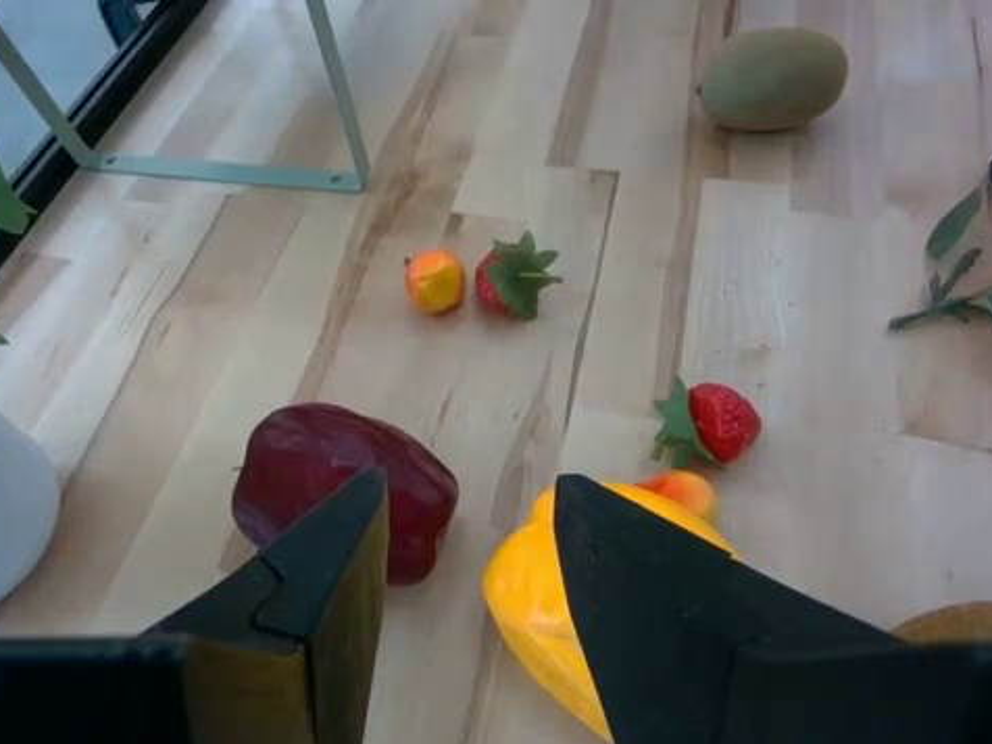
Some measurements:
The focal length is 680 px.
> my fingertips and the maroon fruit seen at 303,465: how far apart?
Estimated at 13.9 centimetres.
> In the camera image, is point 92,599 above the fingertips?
No.
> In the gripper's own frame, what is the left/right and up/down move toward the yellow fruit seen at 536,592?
Move 2.8 centimetres right and 7.4 centimetres down.
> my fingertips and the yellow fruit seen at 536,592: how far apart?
Estimated at 10.7 centimetres.
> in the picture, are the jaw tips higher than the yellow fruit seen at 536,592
Yes.
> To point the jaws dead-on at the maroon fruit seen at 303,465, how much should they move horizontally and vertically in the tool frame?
It's 4.9 centimetres left and 5.5 centimetres down.
